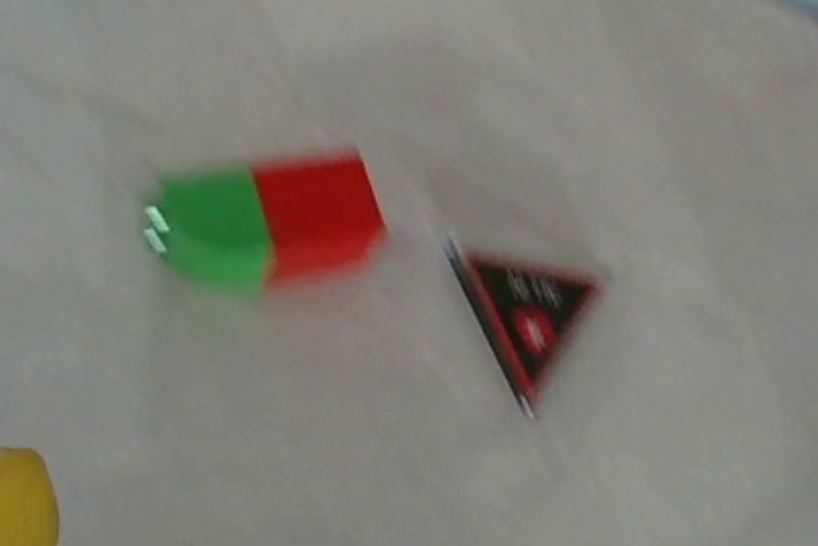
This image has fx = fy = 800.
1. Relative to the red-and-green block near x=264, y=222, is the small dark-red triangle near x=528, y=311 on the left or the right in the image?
right
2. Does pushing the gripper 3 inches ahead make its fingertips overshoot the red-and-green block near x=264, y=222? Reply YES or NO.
NO
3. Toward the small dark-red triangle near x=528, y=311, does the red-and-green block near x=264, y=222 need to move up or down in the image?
down
